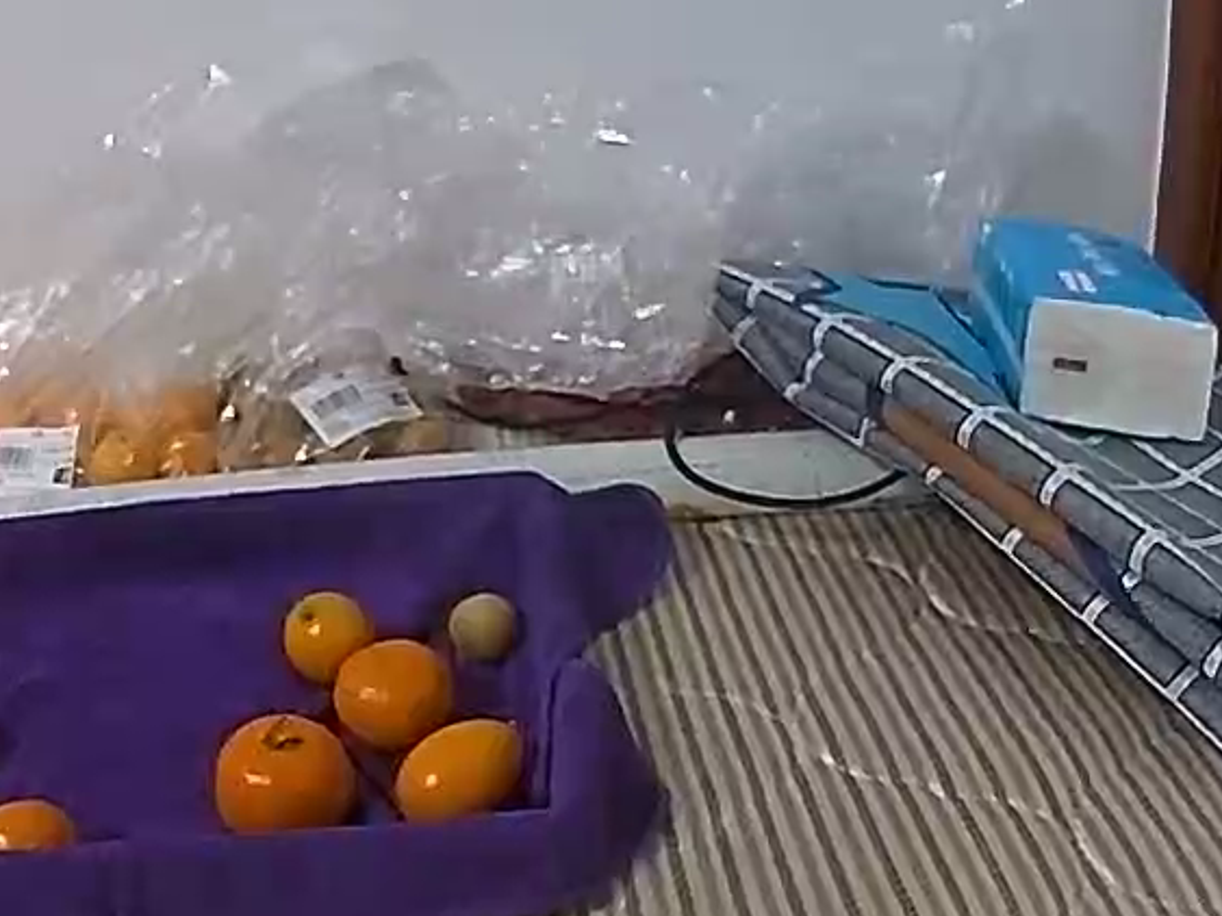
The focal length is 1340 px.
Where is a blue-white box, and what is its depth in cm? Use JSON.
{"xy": [1095, 331], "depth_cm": 52.9}
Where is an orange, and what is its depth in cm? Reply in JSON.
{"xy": [285, 771], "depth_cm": 39.2}
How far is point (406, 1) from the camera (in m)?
0.610
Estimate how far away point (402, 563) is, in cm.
52.0
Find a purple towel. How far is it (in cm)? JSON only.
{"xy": [118, 643], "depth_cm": 50.1}
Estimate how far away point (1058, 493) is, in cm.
46.1
